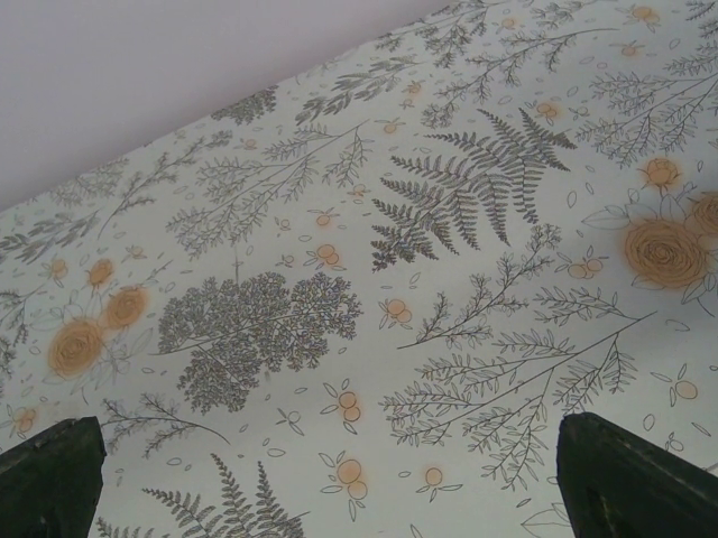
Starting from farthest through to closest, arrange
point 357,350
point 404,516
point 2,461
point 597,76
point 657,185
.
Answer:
1. point 597,76
2. point 657,185
3. point 357,350
4. point 404,516
5. point 2,461

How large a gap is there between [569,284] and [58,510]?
27.0 cm

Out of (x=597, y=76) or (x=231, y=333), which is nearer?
(x=231, y=333)

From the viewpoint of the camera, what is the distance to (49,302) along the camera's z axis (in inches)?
12.83

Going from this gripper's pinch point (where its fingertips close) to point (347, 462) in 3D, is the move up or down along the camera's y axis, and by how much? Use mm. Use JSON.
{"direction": "down", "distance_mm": 67}

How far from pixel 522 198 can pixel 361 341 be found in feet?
0.447

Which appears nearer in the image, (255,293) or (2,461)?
(2,461)

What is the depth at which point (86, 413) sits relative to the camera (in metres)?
0.285

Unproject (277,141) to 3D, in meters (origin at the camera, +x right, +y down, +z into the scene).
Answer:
(-0.063, -0.097, 0.366)

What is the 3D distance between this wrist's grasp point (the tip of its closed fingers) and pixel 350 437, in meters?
0.175

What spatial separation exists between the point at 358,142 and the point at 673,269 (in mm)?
210

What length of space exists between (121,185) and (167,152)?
0.145ft

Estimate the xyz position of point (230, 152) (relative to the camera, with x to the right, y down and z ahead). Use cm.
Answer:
(-9.9, -9.0, 36.7)

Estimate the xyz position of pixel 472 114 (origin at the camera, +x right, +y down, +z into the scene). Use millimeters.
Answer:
(80, -110, 352)

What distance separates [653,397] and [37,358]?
36.5cm

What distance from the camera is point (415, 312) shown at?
0.289 meters

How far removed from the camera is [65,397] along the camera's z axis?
291 mm

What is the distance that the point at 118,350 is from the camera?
30.2cm

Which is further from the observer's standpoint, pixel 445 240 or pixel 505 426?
pixel 445 240

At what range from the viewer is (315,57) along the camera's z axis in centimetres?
40.6

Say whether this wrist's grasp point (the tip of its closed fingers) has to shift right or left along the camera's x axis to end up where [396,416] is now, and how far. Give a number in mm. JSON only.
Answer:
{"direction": "right", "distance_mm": 26}

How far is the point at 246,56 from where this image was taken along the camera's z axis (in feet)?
1.251

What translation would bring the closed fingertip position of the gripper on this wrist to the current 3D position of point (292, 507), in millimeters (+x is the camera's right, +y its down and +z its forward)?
(-29, 89, 153)

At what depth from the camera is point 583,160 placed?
32.1cm

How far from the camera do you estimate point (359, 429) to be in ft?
0.859

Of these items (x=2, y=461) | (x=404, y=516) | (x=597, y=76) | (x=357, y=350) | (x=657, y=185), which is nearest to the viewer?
(x=2, y=461)

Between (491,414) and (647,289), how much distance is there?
112mm
